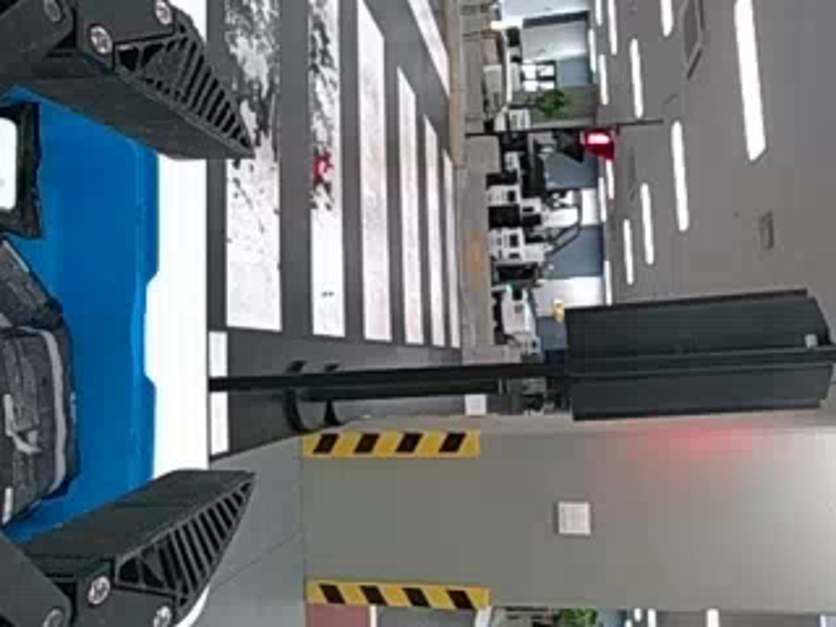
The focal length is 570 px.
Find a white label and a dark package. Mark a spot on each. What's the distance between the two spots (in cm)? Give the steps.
White label: pixel (573, 513), depth ≈ 227.4 cm
Dark package: pixel (32, 455), depth ≈ 36.2 cm
Gap across the image ≈ 103.3 cm
Depth gap = 227.4 - 36.2 = 191.2 cm
Distance = sqrt(gap across the image^2 + depth gap^2) = sqrt(103.3^2 + 191.2^2) = 217.3 cm
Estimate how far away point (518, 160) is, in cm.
798.8
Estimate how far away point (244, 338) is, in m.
2.13
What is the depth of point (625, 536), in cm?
222.5
